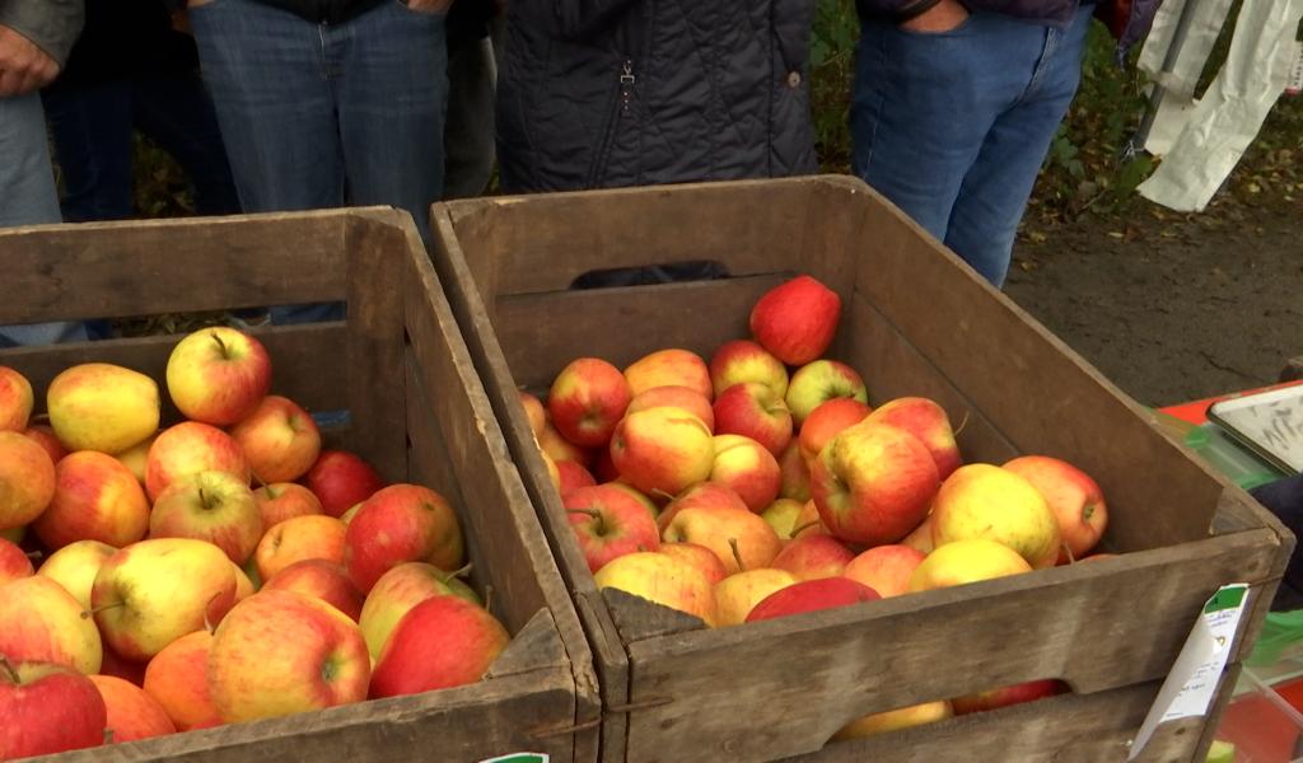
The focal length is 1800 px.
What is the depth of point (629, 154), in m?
1.408
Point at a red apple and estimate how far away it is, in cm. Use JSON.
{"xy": [285, 658], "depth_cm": 93.7}
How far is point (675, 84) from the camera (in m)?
1.382
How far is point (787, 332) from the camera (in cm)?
130.5
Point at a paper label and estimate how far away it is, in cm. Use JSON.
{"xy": [1198, 664], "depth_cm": 95.8}
